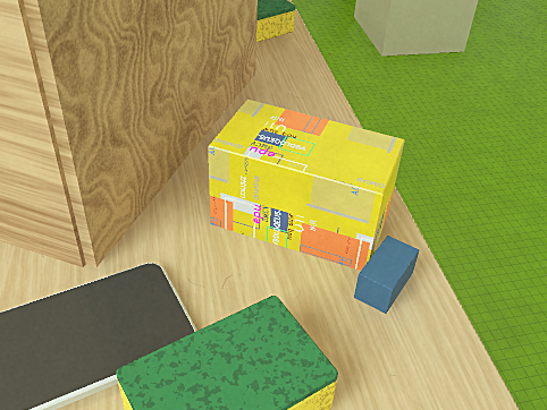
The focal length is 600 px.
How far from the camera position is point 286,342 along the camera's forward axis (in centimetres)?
32.9

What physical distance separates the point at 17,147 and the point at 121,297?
0.362 feet

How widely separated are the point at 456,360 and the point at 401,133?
5.002 feet

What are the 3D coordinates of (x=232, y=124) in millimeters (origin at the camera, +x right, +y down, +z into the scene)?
(-29, -57, 423)

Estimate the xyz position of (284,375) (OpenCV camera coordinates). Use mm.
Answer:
(6, 89, 314)

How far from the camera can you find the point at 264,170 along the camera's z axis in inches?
15.65

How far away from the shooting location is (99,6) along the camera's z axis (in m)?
0.339

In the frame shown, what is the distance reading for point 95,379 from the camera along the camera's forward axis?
1.126ft

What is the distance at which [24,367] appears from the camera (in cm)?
34.8

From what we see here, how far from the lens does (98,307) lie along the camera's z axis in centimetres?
38.1

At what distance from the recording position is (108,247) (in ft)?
1.392

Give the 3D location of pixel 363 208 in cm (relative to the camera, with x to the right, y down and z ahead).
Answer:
(5.8, 0.3, 38.6)

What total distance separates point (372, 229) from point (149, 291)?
15.1 cm

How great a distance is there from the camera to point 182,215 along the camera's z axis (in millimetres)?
458

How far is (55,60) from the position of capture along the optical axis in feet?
1.035
